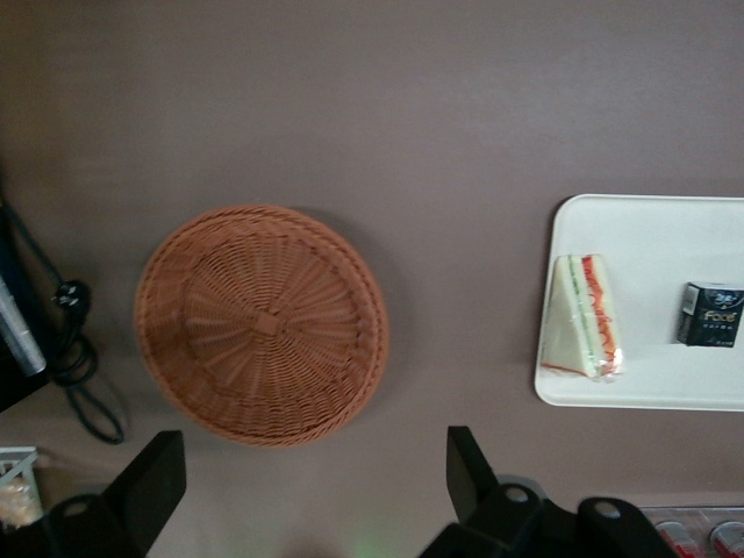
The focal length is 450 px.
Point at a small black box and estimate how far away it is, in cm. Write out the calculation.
Pixel: (709, 314)
Opposite edges: (707, 345), (715, 284)
Span in pixels = sqrt((715 - 707)**2 + (345 - 284)**2) = 62 px
Physical span ~ 7.3 cm
Distance from the camera = focal length * physical span / span in pixels = 450 * 7.3 / 62 = 53.0 cm
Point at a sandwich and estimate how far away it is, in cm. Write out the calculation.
Pixel: (584, 320)
Opposite edges: (581, 256), (581, 374)
Span in pixels = 374 - 256 = 118 px
Physical span ~ 14.1 cm
Distance from the camera = focal length * physical span / span in pixels = 450 * 14.1 / 118 = 53.8 cm
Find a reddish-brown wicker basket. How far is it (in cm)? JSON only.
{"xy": [262, 327], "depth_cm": 55.7}
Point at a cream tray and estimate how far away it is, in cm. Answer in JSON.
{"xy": [650, 233], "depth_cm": 52.0}
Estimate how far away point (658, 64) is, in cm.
47.6
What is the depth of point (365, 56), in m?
0.486
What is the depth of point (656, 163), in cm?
50.1
